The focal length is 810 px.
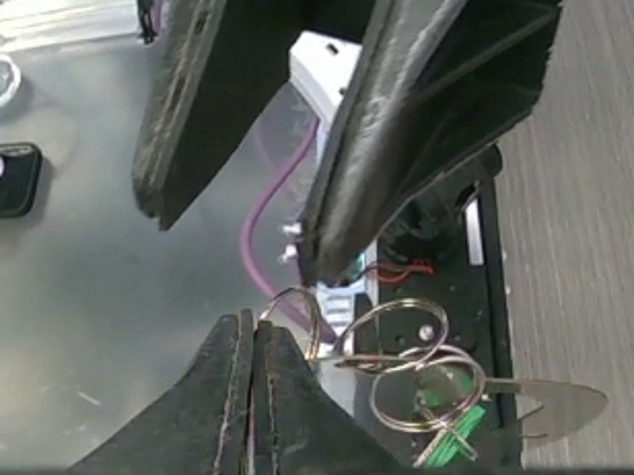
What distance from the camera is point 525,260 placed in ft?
2.014

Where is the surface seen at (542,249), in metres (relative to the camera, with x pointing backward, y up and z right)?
(-0.615, -0.009, 0.168)

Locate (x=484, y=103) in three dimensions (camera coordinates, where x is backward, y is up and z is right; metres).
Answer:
(-0.185, 0.030, 0.038)

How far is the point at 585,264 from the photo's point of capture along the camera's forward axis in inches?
23.74

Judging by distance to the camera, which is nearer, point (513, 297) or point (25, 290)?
point (513, 297)

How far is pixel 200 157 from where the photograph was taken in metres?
0.169

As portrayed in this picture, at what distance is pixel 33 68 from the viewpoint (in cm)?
80.0

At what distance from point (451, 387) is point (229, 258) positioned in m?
0.206

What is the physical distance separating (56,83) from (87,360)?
0.992 ft

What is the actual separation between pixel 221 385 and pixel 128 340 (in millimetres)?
553

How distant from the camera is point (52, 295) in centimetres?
67.1

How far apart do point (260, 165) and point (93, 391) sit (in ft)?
0.766

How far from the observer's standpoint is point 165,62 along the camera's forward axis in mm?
160

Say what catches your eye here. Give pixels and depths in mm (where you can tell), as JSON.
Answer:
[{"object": "key", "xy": [550, 408], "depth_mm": 560}, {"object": "keyring", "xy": [392, 364]}]

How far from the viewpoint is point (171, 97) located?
0.517 ft

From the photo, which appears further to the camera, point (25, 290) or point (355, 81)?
point (25, 290)

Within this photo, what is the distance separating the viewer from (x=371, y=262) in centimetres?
62.8

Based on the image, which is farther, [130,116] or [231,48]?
[130,116]
